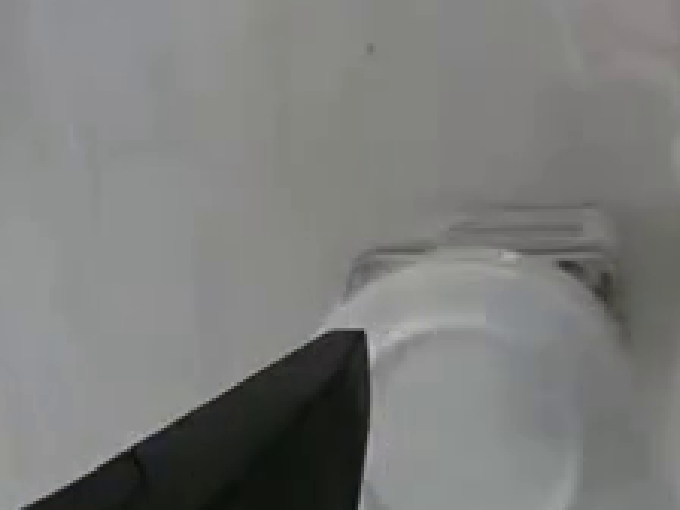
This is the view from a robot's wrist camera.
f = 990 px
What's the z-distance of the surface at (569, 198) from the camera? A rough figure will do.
Around 0.22 meters.
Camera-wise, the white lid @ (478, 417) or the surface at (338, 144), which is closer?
The white lid @ (478, 417).
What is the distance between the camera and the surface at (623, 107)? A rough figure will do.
Around 0.22 meters.
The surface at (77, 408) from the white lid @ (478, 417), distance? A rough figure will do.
Around 0.15 meters.
